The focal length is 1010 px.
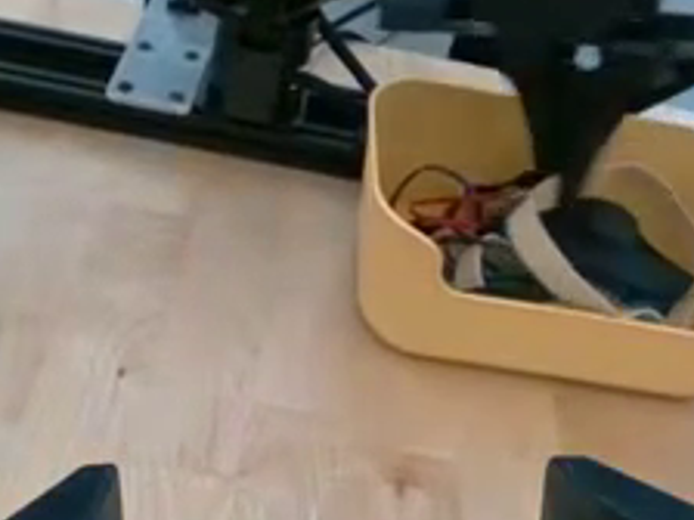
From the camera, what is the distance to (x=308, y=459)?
42.5cm

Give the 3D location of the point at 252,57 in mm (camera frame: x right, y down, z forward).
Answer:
(-55, -114, 572)

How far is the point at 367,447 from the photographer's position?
43.7 centimetres

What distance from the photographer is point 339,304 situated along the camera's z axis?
51.0cm

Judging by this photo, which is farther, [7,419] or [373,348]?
[373,348]

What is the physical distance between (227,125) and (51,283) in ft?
0.53

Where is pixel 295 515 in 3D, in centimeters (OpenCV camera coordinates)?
(-2.1, 10.3, 40.0)

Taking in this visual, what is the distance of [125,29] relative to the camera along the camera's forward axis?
677mm

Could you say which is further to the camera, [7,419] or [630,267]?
[630,267]

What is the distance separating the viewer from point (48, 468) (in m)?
0.39

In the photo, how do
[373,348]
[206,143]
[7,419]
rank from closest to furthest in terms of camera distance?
[7,419] < [373,348] < [206,143]

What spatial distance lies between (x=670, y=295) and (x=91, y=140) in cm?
32.5

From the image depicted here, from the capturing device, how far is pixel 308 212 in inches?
22.37

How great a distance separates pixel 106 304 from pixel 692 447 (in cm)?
28.4

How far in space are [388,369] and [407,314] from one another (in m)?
0.03

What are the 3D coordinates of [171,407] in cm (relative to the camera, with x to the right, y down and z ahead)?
(-7.7, 6.4, 43.0)

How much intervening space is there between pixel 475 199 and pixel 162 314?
0.17m

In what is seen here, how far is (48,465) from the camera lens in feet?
1.28

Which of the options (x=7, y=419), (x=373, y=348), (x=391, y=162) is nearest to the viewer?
(x=7, y=419)

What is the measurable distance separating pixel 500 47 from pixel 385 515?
0.677 ft

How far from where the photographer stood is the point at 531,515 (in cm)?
42.9

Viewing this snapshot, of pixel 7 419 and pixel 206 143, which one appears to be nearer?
pixel 7 419

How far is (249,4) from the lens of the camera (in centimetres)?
55.0
